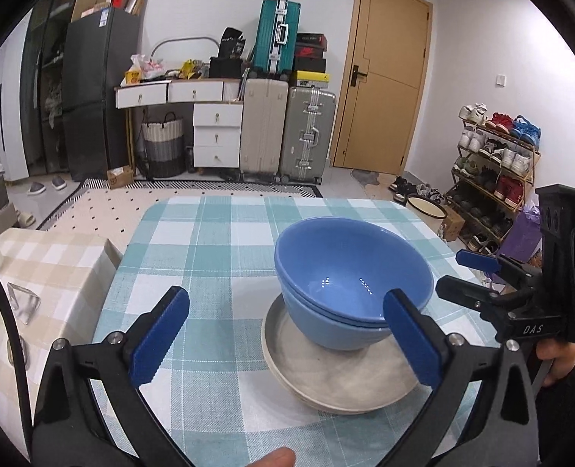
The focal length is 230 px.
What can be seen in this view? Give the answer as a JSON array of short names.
["blue bowl", "beige plate", "checked tablecloth", "suitcases", "shoe rack", "shoes", "wooden door", "white drawers", "dark fridge"]
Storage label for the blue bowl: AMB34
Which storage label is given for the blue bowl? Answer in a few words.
Label AMB34
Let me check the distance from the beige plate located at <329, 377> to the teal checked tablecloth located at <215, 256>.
10.5 in
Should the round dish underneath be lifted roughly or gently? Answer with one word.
Gently
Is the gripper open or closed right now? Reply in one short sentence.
The gripper is open.
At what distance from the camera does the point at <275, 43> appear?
54.4 in
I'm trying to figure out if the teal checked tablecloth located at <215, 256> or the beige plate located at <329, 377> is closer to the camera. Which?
the beige plate
